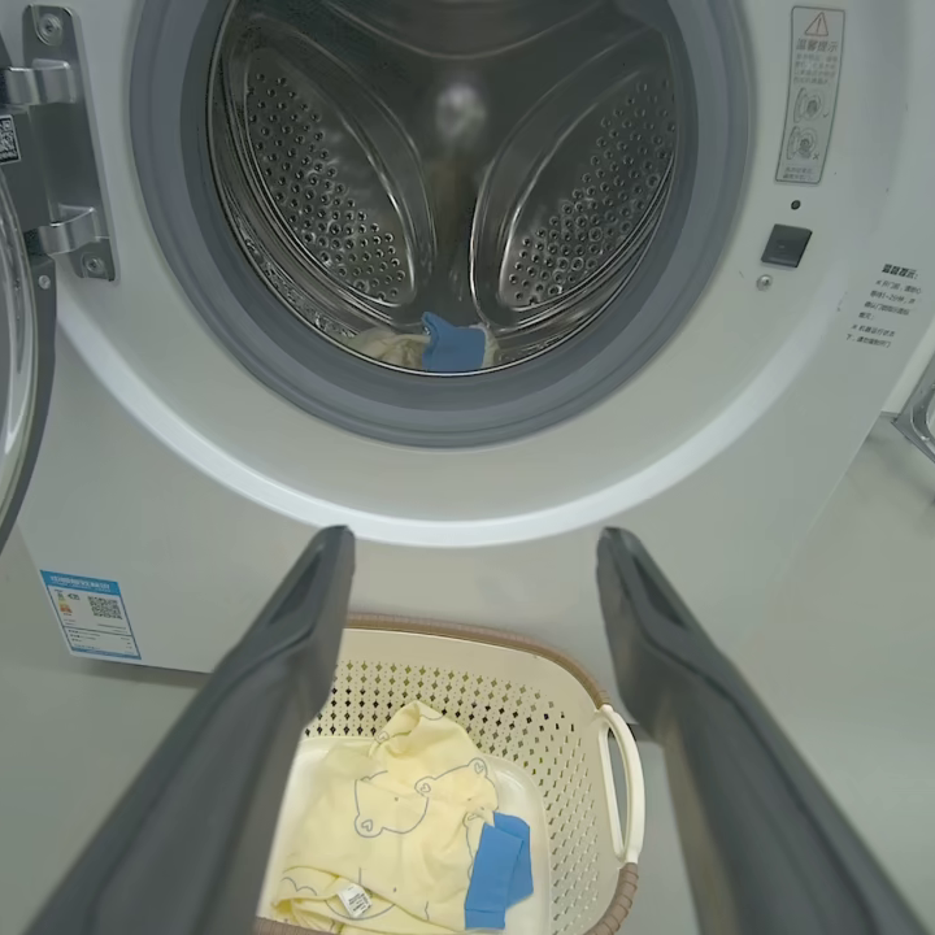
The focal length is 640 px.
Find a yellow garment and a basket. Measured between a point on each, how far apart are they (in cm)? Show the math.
Yellow garment: pixel (401, 807), depth ≈ 48.7 cm
Basket: pixel (488, 677), depth ≈ 53.2 cm
Offset across the image ≈ 10.8 cm
Depth offset = 53.2 - 48.7 = 4.5 cm
Total distance = √(offset across the image² + depth offset²) = √(10.8² + 4.5²) = 11.7 cm
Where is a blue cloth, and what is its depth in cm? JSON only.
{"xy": [453, 355], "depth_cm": 43.9}
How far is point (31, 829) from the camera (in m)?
0.47
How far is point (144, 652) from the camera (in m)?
0.56
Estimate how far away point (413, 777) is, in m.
0.51
